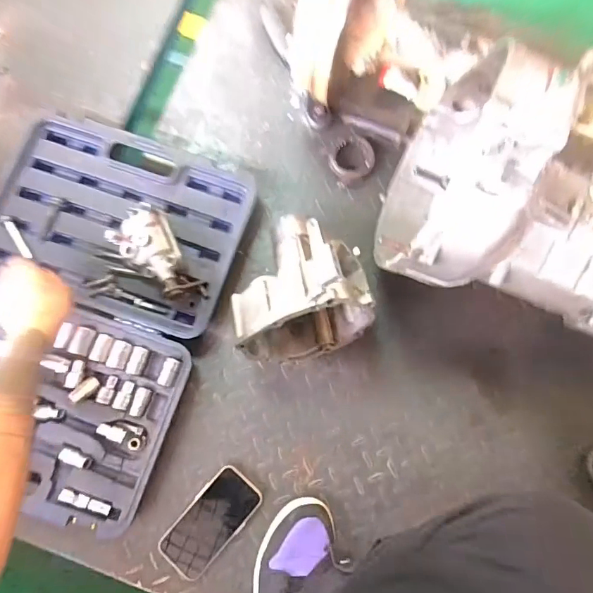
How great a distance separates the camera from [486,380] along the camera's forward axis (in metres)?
0.66

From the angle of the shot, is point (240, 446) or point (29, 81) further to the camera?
point (29, 81)

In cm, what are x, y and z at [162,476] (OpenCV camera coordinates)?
(-19.8, 26.6, 64.4)

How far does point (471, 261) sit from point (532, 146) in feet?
0.44

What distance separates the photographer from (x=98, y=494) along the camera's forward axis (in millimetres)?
592

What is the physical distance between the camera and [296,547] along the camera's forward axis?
580mm

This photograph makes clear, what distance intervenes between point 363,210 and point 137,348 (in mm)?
407

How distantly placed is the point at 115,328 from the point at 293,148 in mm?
401

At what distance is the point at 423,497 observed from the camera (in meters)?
0.63

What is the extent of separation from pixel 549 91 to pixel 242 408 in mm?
543

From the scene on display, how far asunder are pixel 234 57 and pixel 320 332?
0.49m

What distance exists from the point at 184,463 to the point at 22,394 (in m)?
0.28

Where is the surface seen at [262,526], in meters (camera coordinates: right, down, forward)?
(-0.048, 0.322, 0.611)

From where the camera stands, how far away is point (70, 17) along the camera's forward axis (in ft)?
2.58

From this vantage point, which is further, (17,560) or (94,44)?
(17,560)

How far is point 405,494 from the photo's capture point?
24.92 inches

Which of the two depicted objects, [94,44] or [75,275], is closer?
[75,275]

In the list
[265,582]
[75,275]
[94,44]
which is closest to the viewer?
[265,582]

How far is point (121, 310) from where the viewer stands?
2.094 feet

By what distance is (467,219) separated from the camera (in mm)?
465

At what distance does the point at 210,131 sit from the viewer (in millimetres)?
733

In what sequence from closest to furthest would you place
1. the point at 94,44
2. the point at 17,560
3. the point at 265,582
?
the point at 265,582
the point at 94,44
the point at 17,560

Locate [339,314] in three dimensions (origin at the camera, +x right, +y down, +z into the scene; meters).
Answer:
(0.062, 0.026, 0.630)
